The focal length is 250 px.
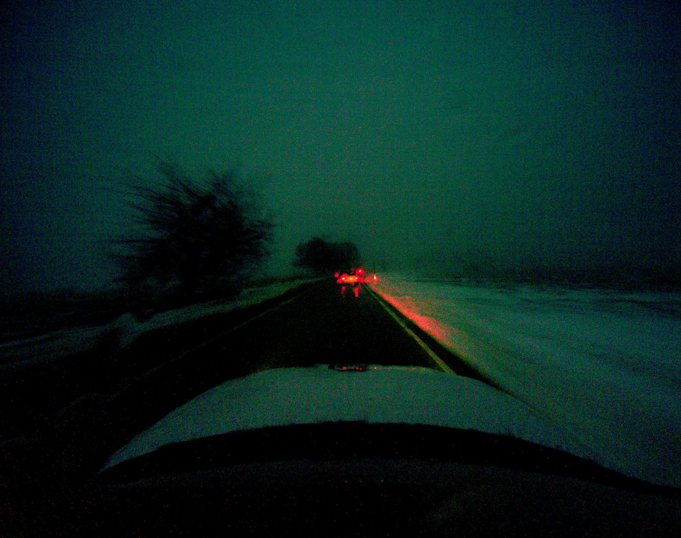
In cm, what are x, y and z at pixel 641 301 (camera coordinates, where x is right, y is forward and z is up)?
(1233, 1059, -141)

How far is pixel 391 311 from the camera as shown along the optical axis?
8960mm

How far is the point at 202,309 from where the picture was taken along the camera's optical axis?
32.7 ft

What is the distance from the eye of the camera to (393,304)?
10.7 metres

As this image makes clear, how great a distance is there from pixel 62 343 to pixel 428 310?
917cm

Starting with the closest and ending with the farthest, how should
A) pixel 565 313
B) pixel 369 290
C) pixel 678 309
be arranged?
pixel 565 313, pixel 678 309, pixel 369 290

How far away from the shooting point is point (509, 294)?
48.8 ft

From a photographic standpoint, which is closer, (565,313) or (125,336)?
(125,336)

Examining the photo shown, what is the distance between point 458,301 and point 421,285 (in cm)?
1201

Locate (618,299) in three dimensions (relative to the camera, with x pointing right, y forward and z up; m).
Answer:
(12.27, 11.44, -1.43)

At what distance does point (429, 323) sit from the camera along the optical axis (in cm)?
658

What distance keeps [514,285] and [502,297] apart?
8.45 metres

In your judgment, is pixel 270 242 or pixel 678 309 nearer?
pixel 678 309

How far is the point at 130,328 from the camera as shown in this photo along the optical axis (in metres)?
6.62

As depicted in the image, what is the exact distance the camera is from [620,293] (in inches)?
556

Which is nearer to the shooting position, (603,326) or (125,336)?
(125,336)

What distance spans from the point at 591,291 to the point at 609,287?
3.49 metres

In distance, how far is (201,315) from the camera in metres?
8.14

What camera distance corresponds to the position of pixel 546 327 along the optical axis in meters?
6.60

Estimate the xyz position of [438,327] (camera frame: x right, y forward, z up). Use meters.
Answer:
(2.23, 6.10, -1.43)

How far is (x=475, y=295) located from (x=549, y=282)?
13.2 meters

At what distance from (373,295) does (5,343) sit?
12705 mm

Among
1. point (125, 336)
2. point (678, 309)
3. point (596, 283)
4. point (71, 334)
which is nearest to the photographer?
point (125, 336)
